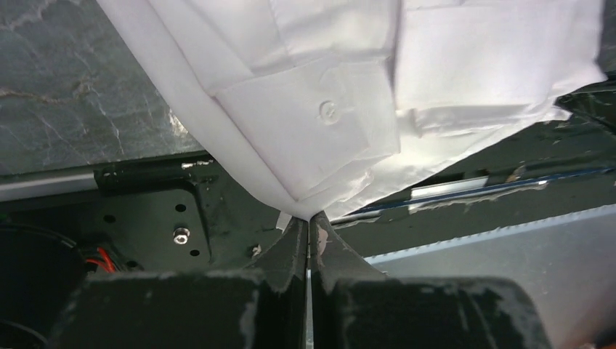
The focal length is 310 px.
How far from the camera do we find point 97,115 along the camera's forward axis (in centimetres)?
15.9

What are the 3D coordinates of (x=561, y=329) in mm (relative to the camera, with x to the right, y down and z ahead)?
(408, 252, 510)

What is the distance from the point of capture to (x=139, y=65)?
15.1 cm

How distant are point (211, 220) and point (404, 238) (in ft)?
0.525

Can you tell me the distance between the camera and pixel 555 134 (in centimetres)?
25.1

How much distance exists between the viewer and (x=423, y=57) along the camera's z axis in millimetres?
165

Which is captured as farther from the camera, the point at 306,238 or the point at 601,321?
the point at 601,321

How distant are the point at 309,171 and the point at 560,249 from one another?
1.197ft

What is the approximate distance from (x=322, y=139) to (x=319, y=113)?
0.013m

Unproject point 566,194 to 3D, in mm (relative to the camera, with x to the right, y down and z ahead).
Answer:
(243, 18, 298)

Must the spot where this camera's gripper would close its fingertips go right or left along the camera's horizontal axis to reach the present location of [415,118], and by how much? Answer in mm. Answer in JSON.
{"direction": "right", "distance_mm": 63}

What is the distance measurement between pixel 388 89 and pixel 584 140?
8.33 inches

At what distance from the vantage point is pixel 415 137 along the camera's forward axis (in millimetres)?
195

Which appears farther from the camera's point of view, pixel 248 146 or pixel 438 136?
pixel 438 136

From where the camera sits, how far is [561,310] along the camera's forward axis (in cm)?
46.8

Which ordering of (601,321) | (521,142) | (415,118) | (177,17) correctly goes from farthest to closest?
(601,321) > (521,142) > (415,118) > (177,17)

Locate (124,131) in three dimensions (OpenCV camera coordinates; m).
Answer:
(-0.101, -0.023, 0.167)

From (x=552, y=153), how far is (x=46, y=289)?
0.361m

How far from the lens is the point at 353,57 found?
161mm

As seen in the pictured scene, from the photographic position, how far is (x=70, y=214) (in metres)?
0.177

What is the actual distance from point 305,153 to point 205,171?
70mm

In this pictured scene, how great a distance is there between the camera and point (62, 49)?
0.140 meters

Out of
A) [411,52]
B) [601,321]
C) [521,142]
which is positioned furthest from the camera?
[601,321]

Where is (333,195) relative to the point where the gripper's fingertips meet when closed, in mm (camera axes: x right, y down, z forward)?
(12, -8, 13)

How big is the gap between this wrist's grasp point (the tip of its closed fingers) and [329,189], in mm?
19

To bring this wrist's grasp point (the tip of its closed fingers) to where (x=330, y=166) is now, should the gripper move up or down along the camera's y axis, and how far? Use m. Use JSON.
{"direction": "up", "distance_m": 0.023}

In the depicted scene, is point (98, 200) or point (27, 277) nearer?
point (27, 277)
